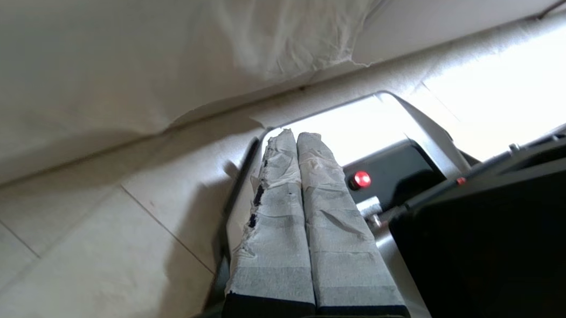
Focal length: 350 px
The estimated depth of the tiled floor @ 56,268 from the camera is 60.7 cm.
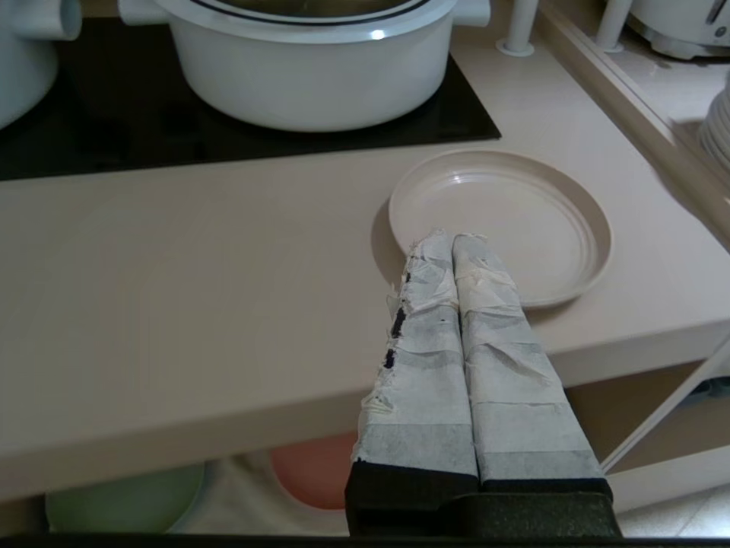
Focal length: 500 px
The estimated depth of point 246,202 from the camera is 47.5 cm.
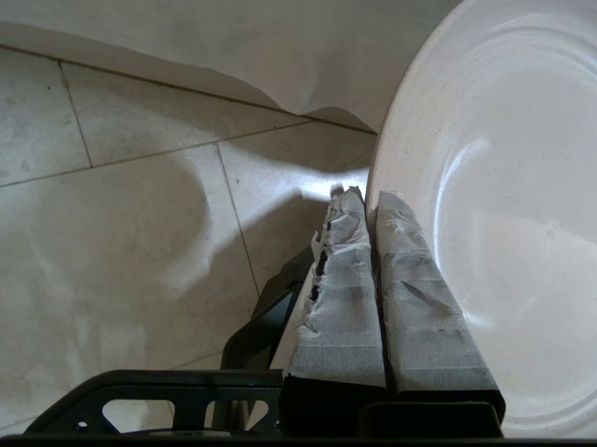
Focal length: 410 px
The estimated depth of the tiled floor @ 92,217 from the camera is 63.8 cm.
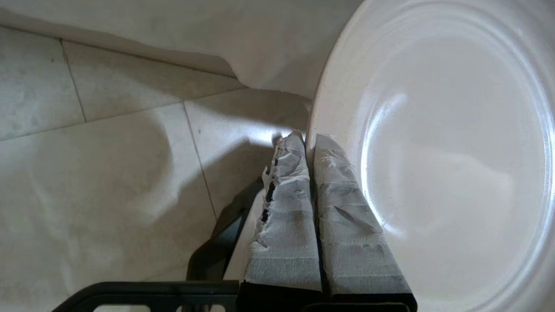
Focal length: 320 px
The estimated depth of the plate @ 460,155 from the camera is 17.0 cm.
